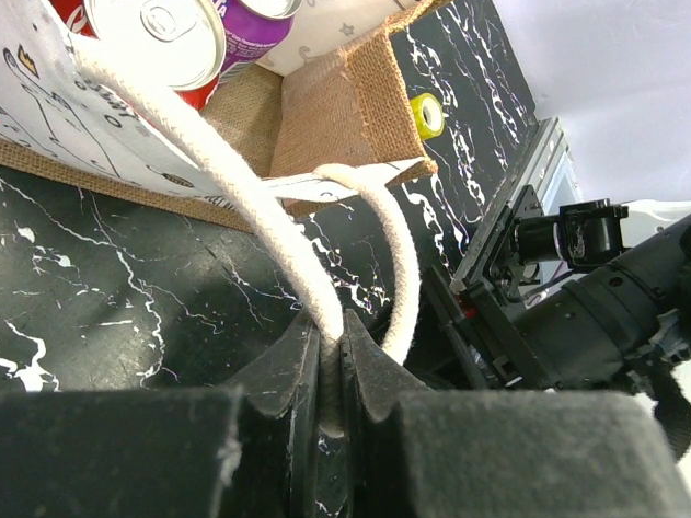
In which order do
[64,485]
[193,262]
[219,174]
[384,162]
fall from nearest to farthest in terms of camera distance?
[64,485], [219,174], [384,162], [193,262]

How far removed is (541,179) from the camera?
2.277 feet

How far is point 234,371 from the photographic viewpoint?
29.6cm

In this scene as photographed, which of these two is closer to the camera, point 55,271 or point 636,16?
point 55,271

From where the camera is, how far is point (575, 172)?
805 mm

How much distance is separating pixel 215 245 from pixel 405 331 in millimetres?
179

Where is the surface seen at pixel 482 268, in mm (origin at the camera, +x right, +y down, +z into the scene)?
(170, 12, 538)

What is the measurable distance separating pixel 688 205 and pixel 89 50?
0.544 m

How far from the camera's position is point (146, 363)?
0.256 metres

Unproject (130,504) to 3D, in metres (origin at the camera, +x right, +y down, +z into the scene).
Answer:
(-0.015, 0.017, 0.029)

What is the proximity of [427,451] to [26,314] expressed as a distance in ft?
0.820

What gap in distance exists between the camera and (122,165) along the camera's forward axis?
0.171 meters

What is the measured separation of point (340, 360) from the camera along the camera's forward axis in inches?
4.36

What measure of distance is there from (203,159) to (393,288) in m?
0.333

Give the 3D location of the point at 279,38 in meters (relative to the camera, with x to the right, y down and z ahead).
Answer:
(-0.034, -0.113, 0.219)

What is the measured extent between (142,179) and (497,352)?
0.185m

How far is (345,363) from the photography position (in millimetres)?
105

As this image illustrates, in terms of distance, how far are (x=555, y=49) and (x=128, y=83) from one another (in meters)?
0.749

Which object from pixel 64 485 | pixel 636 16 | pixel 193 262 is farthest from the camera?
pixel 636 16

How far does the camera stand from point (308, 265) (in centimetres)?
10.7

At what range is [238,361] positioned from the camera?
11.76 inches

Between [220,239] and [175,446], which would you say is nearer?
[175,446]

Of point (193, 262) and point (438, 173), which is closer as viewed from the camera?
point (193, 262)
